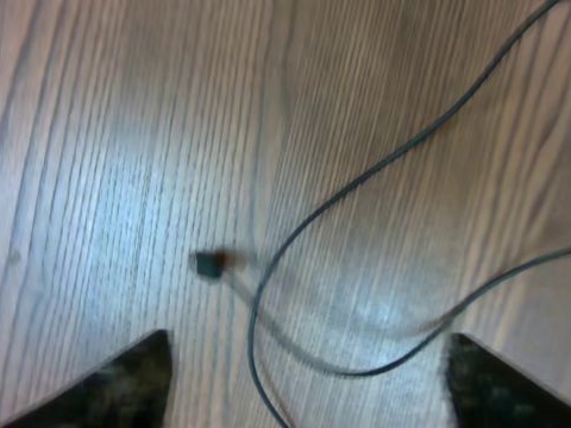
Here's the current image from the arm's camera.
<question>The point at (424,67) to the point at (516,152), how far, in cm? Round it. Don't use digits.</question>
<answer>Seven centimetres</answer>
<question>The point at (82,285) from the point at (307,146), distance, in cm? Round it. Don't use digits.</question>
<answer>Nineteen centimetres</answer>
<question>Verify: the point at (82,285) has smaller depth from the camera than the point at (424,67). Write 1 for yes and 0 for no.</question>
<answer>0</answer>
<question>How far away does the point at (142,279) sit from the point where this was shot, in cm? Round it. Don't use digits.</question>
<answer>Twenty-eight centimetres</answer>
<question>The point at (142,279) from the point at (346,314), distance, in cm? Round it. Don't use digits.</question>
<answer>Fourteen centimetres</answer>
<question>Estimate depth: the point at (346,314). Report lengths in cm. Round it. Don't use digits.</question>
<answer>Twenty-five centimetres</answer>
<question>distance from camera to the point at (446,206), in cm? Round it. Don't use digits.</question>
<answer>Twenty-three centimetres</answer>
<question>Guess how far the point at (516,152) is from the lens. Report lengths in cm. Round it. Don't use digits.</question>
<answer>Twenty-two centimetres</answer>
